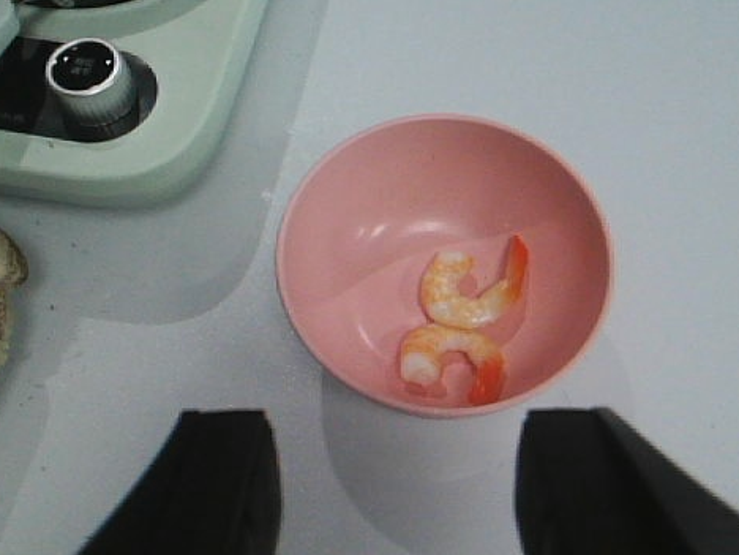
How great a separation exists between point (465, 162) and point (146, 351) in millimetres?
169

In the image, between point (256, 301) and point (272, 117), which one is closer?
point (256, 301)

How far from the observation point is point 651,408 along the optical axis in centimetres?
33.6

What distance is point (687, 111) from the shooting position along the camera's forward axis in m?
0.406

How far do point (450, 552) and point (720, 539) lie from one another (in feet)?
0.820

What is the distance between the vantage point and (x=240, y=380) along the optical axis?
1.145ft

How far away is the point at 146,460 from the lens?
1.099 feet

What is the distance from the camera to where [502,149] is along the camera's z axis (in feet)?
1.107

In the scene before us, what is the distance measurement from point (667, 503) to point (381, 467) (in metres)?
0.253

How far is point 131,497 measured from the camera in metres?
0.092

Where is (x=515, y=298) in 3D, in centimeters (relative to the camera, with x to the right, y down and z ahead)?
(6.5, 0.9, 34.0)

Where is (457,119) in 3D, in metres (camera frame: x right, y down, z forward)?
(0.038, -0.069, 0.335)

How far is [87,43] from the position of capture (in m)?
0.339

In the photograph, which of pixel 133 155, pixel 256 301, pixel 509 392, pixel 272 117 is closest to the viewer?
pixel 509 392

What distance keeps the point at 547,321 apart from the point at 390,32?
7.90 inches

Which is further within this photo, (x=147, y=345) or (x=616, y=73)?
(x=616, y=73)

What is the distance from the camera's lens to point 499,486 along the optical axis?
1.063 feet

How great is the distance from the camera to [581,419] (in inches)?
4.19

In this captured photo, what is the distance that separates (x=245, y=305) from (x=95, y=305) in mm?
70

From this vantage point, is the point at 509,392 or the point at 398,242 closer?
the point at 509,392

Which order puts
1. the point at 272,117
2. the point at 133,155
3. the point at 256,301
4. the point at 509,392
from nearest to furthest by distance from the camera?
1. the point at 509,392
2. the point at 133,155
3. the point at 256,301
4. the point at 272,117

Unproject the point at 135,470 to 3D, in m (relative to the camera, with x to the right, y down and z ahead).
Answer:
(-0.099, 0.081, 0.333)

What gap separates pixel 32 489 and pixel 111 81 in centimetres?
17.4
